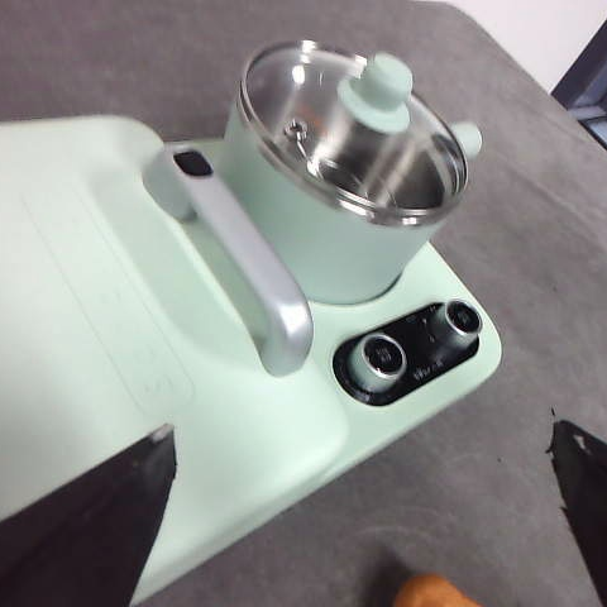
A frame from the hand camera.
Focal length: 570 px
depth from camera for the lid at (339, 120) 35.6 cm.
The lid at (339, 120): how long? 15.4 cm.
